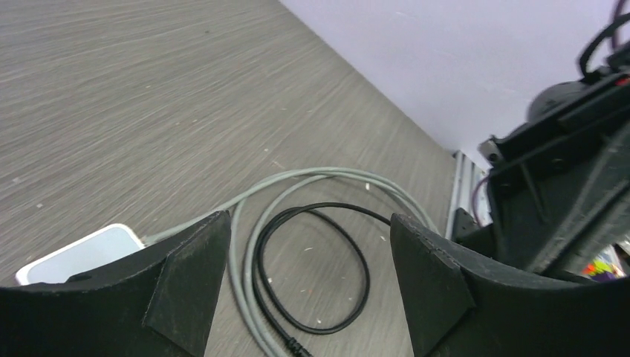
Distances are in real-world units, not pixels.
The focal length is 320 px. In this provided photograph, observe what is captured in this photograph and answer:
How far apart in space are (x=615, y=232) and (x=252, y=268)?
263 mm

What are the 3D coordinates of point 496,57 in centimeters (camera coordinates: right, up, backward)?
(34.3, 23.2, -60.0)

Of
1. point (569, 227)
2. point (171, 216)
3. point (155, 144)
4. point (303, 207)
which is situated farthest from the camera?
point (303, 207)

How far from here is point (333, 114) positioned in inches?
21.36

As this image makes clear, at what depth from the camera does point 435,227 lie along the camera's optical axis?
504 mm

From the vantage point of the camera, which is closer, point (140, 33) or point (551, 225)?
point (551, 225)

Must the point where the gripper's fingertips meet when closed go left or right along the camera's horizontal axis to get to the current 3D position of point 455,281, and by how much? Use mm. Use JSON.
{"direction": "right", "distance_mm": 38}

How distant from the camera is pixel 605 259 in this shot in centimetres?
84.3

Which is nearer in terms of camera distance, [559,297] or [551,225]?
[559,297]

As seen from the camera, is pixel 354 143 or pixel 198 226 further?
pixel 354 143

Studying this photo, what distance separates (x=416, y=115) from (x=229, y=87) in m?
0.441

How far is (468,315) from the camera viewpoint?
75mm

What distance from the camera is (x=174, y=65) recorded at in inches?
16.02

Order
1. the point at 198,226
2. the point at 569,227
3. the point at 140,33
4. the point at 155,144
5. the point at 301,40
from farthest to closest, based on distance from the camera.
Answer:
the point at 301,40 > the point at 140,33 > the point at 155,144 > the point at 569,227 > the point at 198,226

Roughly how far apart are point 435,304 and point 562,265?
9.1 cm

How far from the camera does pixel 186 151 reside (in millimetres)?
345

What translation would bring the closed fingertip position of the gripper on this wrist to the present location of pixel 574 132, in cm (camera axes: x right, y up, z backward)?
(14.4, 4.4, -2.3)

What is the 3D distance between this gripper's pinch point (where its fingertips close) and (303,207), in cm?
23.2

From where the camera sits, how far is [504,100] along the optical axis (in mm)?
633

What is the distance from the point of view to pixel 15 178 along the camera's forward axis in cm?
24.7

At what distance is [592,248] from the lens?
14.5cm

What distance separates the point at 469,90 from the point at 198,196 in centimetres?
57.6

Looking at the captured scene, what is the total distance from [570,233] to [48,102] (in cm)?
40.5

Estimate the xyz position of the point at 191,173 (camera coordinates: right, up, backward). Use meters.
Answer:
(-0.128, 0.007, -0.333)

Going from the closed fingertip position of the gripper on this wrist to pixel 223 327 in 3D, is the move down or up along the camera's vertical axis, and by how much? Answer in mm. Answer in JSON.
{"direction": "down", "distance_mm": 104}

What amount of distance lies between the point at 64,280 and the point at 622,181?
1.060 feet

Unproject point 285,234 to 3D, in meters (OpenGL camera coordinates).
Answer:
(-0.032, -0.059, -0.352)
